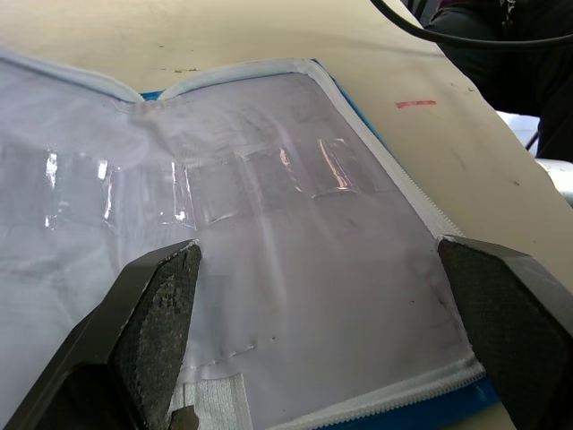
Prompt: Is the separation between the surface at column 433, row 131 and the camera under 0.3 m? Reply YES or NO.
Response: YES.

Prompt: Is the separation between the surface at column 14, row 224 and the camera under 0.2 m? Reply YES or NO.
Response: YES.

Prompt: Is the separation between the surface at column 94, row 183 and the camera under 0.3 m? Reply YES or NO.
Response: YES.

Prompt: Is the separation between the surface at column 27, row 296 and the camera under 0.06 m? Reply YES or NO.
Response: NO.

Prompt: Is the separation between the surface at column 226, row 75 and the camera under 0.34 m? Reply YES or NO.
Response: YES.

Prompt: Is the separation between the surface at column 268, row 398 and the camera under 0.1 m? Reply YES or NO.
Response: YES.

